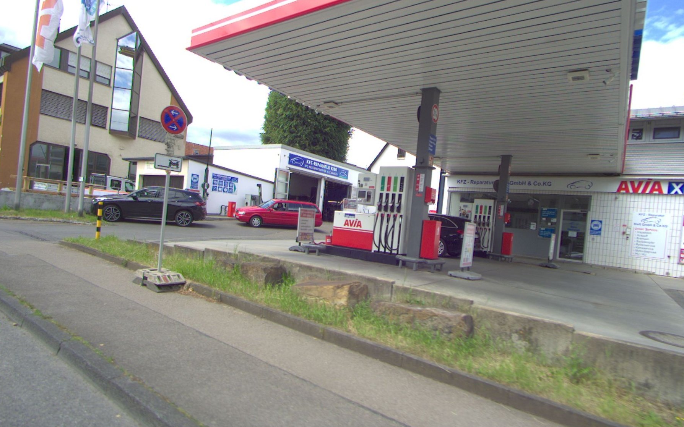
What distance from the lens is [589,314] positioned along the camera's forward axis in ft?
18.0

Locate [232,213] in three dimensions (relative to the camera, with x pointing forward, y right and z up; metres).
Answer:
(21.00, -6.00, -0.01)

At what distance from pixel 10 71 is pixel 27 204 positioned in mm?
12541

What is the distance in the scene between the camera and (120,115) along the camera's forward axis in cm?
3069

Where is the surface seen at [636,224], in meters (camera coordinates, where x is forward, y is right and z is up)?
(14.75, 11.82, -0.42)

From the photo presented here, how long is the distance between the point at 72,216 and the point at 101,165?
14049 millimetres

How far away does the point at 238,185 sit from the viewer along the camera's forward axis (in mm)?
22294

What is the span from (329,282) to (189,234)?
34.2 feet

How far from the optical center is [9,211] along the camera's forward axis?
14.2m

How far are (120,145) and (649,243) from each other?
102ft

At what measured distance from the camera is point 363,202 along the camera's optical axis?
913cm

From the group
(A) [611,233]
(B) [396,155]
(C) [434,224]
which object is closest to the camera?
(C) [434,224]

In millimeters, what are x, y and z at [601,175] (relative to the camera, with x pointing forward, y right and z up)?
(15682, 10989, 1547)

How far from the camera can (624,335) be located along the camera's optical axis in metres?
4.49

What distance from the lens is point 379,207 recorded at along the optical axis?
8814 millimetres

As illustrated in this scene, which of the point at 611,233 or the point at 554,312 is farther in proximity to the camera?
the point at 611,233

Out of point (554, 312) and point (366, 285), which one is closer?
point (366, 285)

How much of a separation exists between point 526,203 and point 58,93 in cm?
2944

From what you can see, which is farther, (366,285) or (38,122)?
(38,122)

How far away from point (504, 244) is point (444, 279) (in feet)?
26.7

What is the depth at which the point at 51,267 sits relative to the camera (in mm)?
6550

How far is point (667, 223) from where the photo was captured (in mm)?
14138

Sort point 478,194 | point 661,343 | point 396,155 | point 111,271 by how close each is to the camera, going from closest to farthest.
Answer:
point 661,343
point 111,271
point 478,194
point 396,155
